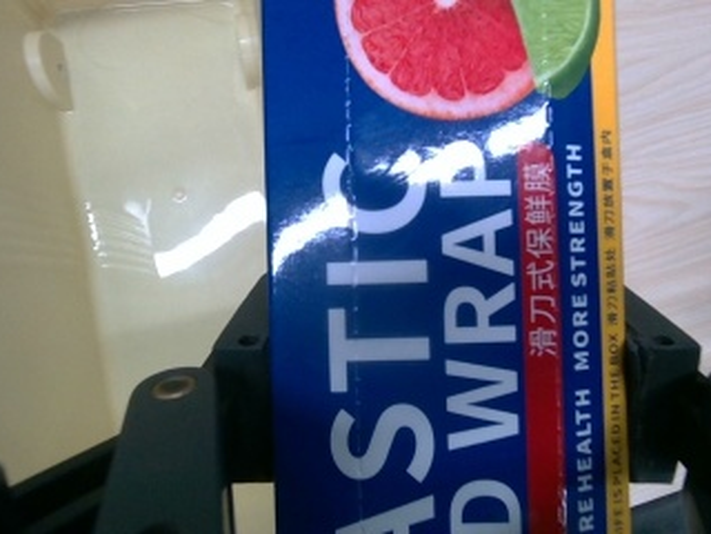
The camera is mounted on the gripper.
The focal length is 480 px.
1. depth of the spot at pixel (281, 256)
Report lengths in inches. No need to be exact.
That's 3 inches.
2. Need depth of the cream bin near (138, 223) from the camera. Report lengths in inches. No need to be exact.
The depth is 14 inches.
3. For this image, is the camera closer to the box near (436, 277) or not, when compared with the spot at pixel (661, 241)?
Yes
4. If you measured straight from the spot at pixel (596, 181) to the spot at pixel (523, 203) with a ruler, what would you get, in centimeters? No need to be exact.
It comes to 1 centimeter.
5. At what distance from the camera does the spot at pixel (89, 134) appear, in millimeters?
The spot at pixel (89, 134) sits about 353 millimeters away.
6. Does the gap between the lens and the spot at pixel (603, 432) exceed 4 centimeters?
Yes
